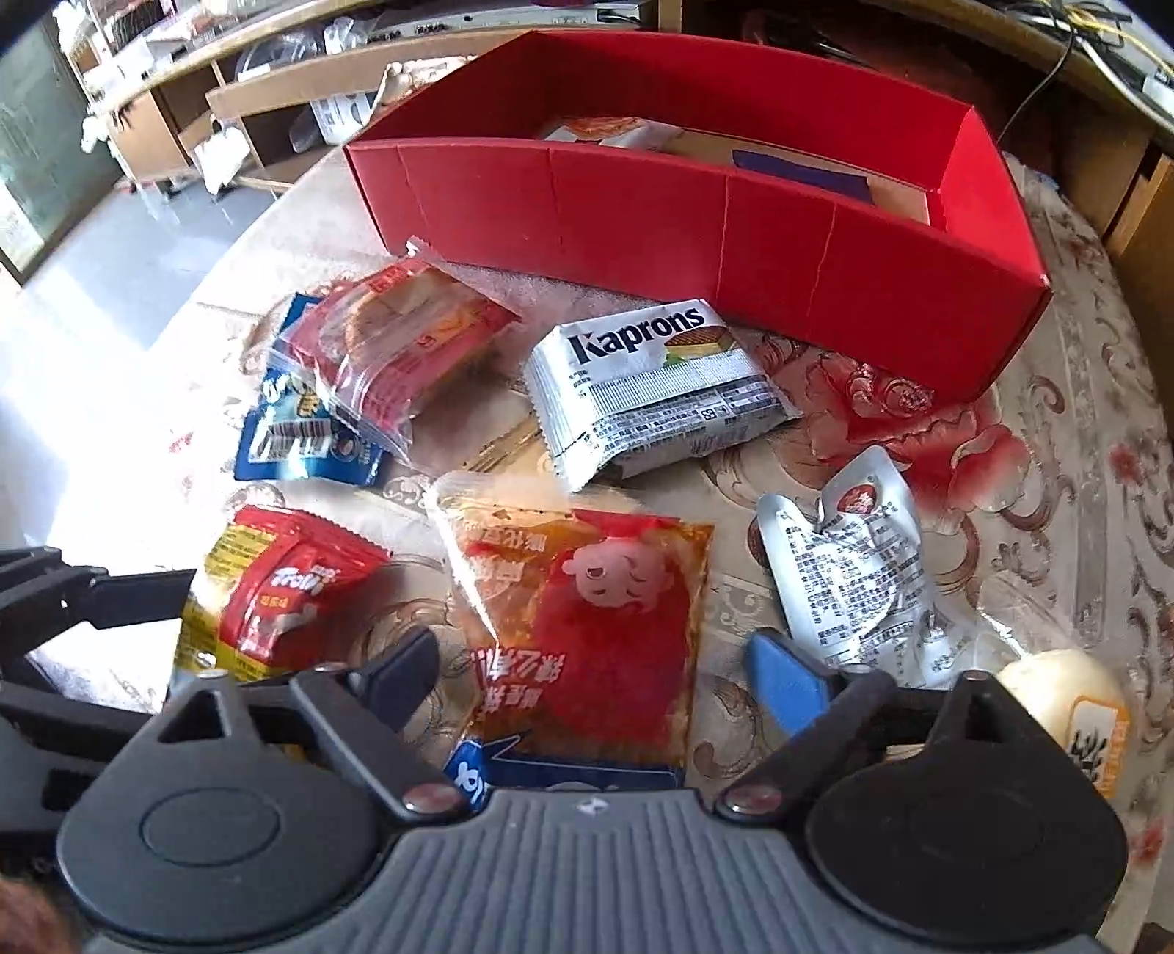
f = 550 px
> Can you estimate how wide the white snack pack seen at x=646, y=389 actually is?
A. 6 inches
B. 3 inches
B.
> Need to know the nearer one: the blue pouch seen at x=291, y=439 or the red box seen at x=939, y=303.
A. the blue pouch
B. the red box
B.
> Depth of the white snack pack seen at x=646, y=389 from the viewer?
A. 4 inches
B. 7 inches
B.
